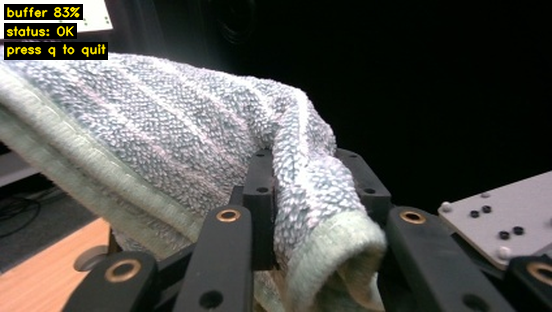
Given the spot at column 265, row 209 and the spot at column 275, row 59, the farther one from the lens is the spot at column 275, row 59.
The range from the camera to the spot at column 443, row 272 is 54 mm.
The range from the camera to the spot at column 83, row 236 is 447 mm.
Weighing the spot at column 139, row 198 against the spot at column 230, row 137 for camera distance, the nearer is the spot at column 139, row 198.
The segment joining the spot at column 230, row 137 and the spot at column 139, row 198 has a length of 44 mm.
